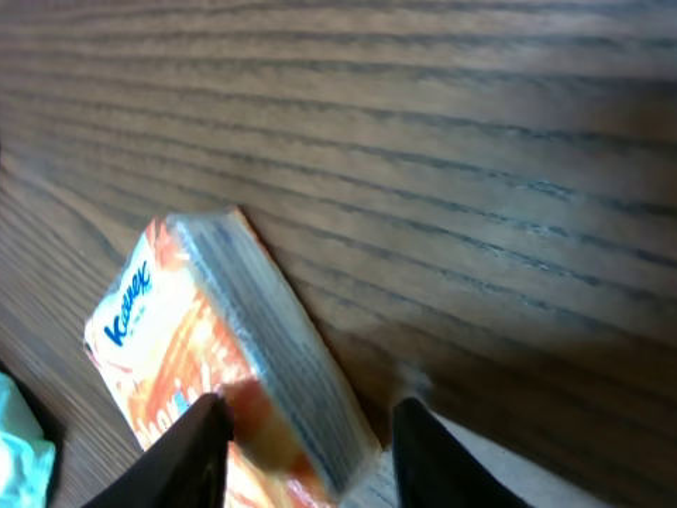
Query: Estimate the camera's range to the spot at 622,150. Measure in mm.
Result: It's 78 mm away.
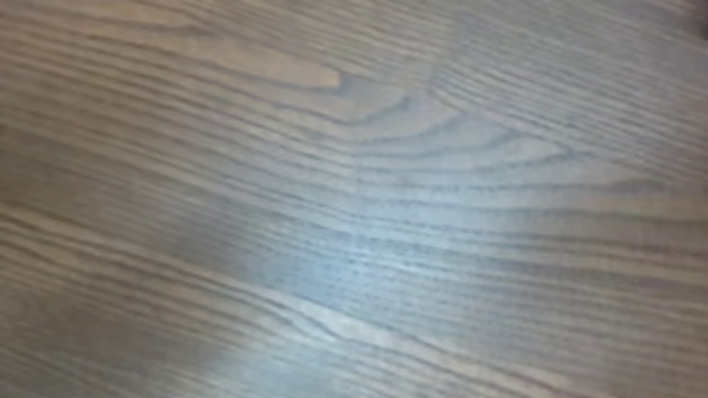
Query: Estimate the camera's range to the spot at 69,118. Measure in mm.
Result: It's 365 mm away.
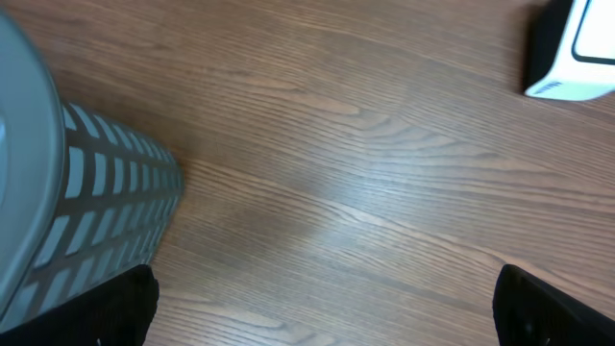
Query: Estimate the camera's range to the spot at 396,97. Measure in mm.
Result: It's 396 mm away.
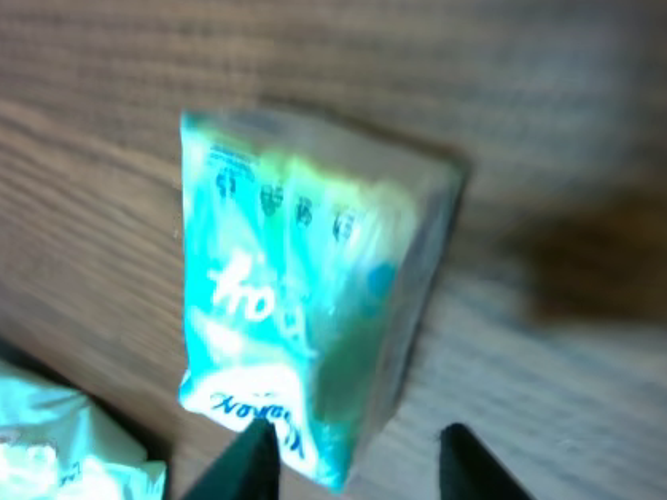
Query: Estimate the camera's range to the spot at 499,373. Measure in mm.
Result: It's 113 mm away.
